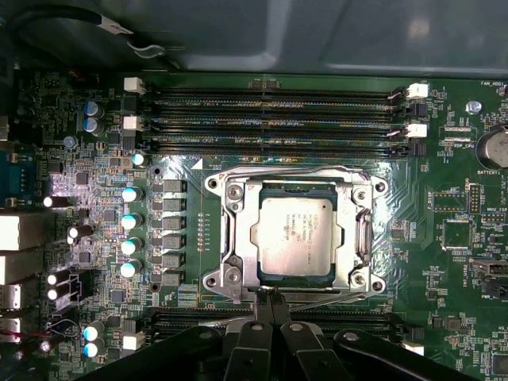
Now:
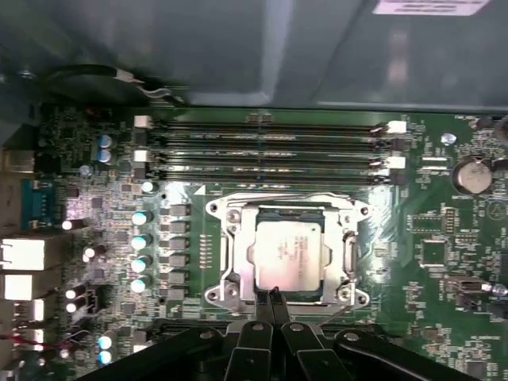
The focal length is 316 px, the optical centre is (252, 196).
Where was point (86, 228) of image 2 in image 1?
[71, 207]
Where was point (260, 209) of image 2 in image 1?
[265, 185]
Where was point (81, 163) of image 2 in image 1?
[65, 134]
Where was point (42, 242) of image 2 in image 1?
[16, 219]
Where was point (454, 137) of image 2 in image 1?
[480, 106]
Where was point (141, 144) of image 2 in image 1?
[131, 111]
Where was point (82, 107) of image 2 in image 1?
[65, 71]
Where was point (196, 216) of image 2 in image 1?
[193, 192]
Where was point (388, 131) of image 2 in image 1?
[408, 96]
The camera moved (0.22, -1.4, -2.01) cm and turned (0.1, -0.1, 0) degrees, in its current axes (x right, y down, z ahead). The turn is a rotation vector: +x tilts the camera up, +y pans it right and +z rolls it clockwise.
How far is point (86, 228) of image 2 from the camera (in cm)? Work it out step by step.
Match in image 1: (71, 207)
Lens distortion: small
With the camera's turn undone = (71, 207) rotated by (-0.1, 0.1, 0) degrees = (72, 208)
Disparity in y = 208 - 228 = -20 px
Pixels from centre = 208 - 196 = 12 px
Depth = (focal length * move down - pixels from centre * move ahead) / disparity = (316 * (-1.4) - 12 * (-2.01)) / (-20) = (-442.4 - (-24.12)) / (-20) = -418.28 / (-20) = 20.9 cm
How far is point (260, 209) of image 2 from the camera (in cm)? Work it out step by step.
Match in image 1: (265, 185)
Lens distortion: small
With the camera's turn undone = (265, 185) rotated by (-0.1, 0.1, 0) degrees = (266, 186)
Disparity in y = 186 - 209 = -23 px
Pixels from centre = 186 - 196 = -10 px
Depth = (focal length * move down - pixels from centre * move ahead) / disparity = (316 * (-1.4) - (-10) * (-2.01)) / (-23) = (-442.4 - 20.1) / (-23) = -462.5 / (-23) = 20.1 cm
